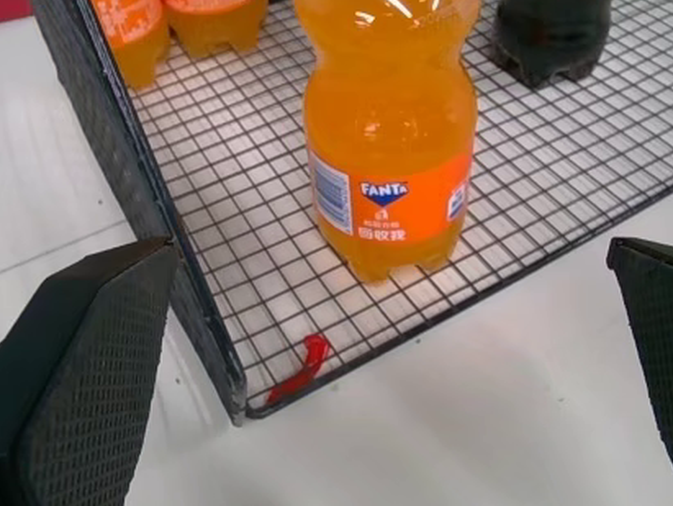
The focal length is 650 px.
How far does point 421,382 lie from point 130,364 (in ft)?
0.569

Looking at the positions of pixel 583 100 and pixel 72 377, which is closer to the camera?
pixel 72 377

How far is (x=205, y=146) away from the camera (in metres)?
0.335

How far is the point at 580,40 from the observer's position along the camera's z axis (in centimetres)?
32.2

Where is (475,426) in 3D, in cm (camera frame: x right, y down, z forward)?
(4.9, 6.0, 23.1)

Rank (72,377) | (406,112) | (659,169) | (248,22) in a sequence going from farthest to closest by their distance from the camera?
(248,22), (659,169), (406,112), (72,377)

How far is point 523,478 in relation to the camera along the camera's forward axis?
0.219 metres

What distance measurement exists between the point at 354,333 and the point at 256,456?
2.38 inches

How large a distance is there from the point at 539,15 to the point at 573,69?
45 mm

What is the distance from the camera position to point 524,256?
27.9 centimetres

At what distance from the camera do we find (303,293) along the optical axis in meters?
0.273

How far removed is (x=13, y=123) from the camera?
35.1cm

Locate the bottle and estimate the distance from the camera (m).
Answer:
[387, 87], 0.203 m

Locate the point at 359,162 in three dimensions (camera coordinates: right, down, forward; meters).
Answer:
(0.008, -0.031, 0.220)

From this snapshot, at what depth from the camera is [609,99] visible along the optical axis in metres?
0.343

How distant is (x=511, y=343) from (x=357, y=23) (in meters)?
0.136

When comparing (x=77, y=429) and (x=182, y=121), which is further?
(x=182, y=121)

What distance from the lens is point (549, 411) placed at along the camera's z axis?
0.766 ft
